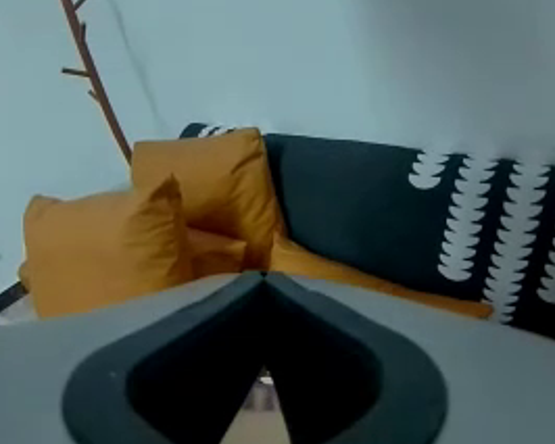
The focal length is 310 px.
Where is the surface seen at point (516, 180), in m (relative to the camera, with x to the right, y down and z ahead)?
(0.299, -0.033, 0.351)

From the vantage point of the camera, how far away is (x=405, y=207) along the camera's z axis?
17.98 inches

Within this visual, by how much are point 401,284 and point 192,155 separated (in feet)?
1.51

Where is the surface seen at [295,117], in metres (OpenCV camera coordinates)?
(0.038, -0.208, 0.617)

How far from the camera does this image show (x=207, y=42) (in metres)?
0.65

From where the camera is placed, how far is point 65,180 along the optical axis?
1.39m

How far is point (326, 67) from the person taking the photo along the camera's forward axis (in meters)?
0.48

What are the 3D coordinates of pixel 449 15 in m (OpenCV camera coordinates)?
(0.216, -0.233, 0.300)

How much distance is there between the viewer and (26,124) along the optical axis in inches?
47.18

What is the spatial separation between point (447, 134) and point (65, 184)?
1.62 metres

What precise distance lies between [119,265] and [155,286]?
0.07 meters

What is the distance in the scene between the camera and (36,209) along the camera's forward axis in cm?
65.6

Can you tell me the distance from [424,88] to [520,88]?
0.421ft

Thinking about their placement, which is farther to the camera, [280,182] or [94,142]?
[94,142]

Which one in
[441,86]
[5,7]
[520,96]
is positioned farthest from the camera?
[5,7]

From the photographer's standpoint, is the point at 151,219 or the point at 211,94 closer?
the point at 151,219

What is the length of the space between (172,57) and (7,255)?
1.32m

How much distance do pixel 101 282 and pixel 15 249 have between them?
1.28 meters

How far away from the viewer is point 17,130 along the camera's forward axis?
1.18 m

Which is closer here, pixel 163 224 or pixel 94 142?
pixel 163 224

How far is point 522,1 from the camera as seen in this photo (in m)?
0.24

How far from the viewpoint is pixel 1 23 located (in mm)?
968

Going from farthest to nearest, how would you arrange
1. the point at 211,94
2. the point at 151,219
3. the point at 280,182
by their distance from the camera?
the point at 211,94, the point at 280,182, the point at 151,219
